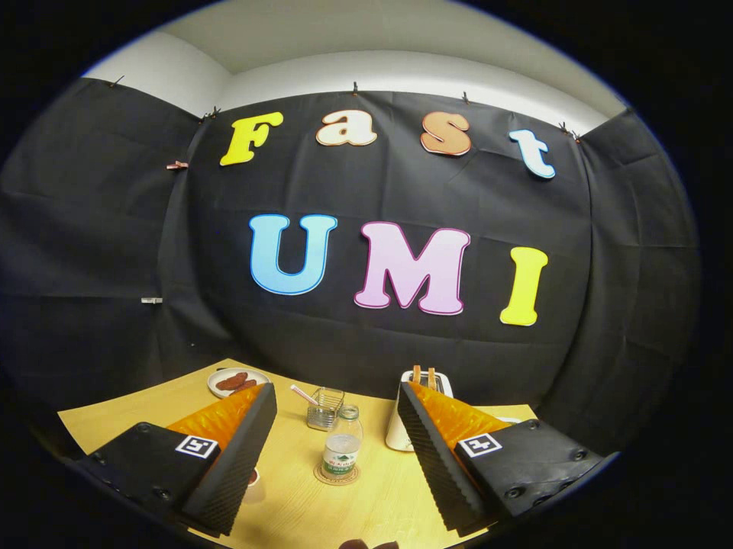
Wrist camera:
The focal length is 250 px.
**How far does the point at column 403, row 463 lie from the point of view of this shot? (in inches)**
The point at column 403, row 463 sits about 13.8 in away.

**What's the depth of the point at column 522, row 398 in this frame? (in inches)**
26.8 in or so.

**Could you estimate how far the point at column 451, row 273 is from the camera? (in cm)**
I'd say 73.0 cm.

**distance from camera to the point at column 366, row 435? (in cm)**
Close to 46.7 cm.

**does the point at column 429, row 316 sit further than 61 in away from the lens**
no

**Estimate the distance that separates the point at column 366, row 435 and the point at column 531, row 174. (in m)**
About 1.094 m, straight-line.

